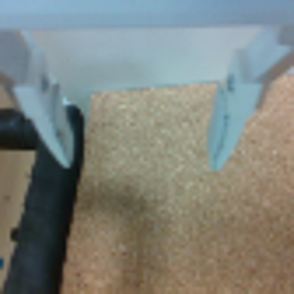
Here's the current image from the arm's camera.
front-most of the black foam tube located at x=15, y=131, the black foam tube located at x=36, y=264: black foam tube located at x=36, y=264
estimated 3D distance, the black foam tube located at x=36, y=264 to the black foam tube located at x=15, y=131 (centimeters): 9.9
